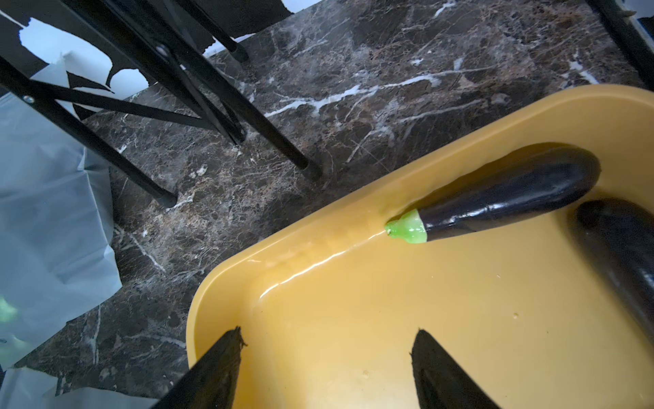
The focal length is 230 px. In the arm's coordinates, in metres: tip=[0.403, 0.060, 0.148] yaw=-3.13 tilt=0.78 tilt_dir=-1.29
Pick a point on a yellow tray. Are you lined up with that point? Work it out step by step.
Yellow tray: at (354, 318)
Where the gripper would land if lowered straight down: (360, 307)
Gap right in the image ≈ -0.007 m
Gap up in the image ≈ -0.010 m
Image right, in the arm's axes = (cos(yaw), sin(yaw)) = (cos(-3.13), sin(-3.13)) = (-1.000, -0.012)
Image up, in the arm's axes = (-sin(yaw), cos(yaw)) = (0.012, -1.000)
Move = gap right × image right + gap up × image up = -0.007 × (-1.000, -0.012) + (-0.010) × (0.012, -1.000) = (0.007, 0.010) m
Goal = tip + move = (0.403, 0.060) + (0.007, 0.010) = (0.410, 0.070) m
Length of the move = √(0.007² + 0.010²) = 0.012 m
Lined up (within 0.02 m)? 0.012 < 0.02, so yes
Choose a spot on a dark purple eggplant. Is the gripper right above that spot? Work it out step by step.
Dark purple eggplant: at (502, 196)
Where the gripper would land if lowered straight down: (360, 307)
Gap right in the image ≈ 0.115 m
Gap up in the image ≈ 0.082 m
Image right, in the arm's axes = (cos(yaw), sin(yaw)) = (cos(-3.13), sin(-3.13)) = (-1.000, -0.012)
Image up, in the arm's axes = (-sin(yaw), cos(yaw)) = (0.012, -1.000)
Move = gap right × image right + gap up × image up = 0.115 × (-1.000, -0.012) + 0.082 × (0.012, -1.000) = (-0.114, -0.083) m
Goal = tip + move = (0.403, 0.060) + (-0.114, -0.083) = (0.289, -0.023) m
Length of the move = √((-0.114)² + (-0.083)²) = 0.141 m
Lined up (within 0.02 m)? 0.141 ≥ 0.02, so no
